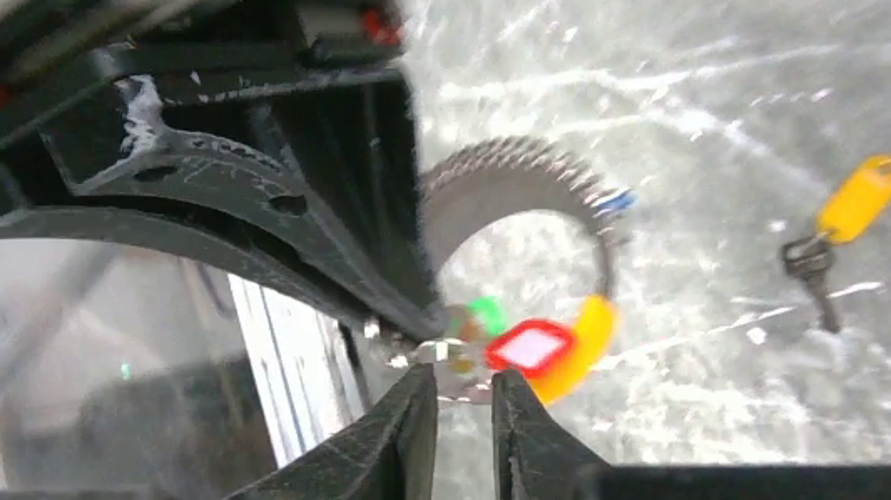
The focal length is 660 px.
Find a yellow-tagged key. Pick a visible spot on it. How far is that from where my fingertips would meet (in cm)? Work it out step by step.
Where the fingertips would meet: pixel (476, 372), depth ~ 14.9 cm
Yellow-tagged key: pixel (876, 181), depth ~ 32.6 cm
Forward = object depth - fingertip depth = 32.6 - 14.9 = 17.7 cm
Right of the fingertips ~ 19.6 cm
Down from the fingertips ~ -7.5 cm
Distance = sqrt(forward**2 + right**2 + down**2) = sqrt(17.7**2 + 19.6**2 + (-7.5)**2) = 27.5 cm
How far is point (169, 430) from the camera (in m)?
0.562
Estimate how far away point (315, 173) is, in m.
0.155
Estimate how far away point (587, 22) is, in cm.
38.8
